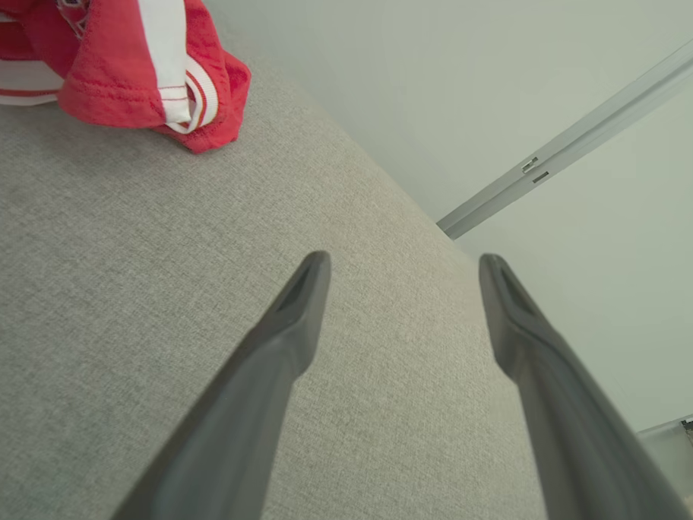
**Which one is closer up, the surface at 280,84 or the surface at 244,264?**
the surface at 244,264

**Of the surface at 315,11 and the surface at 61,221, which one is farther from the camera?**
the surface at 315,11

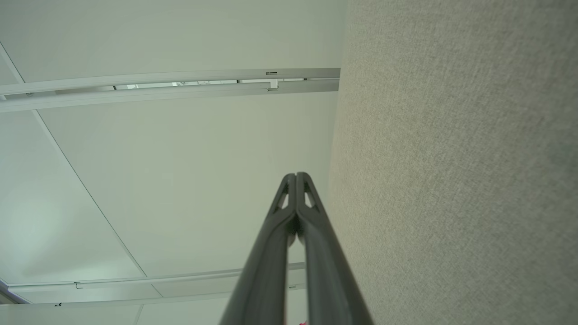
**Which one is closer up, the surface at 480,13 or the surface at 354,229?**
the surface at 480,13

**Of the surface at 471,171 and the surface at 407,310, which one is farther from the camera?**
the surface at 407,310

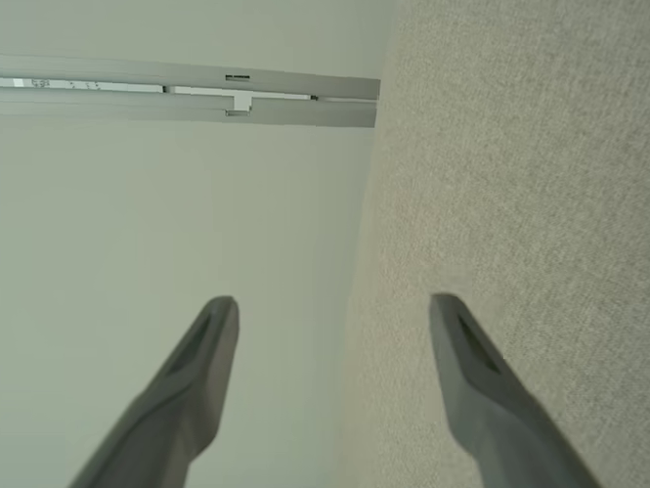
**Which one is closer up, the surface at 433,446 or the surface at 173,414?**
the surface at 173,414

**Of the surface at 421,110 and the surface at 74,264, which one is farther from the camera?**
the surface at 74,264

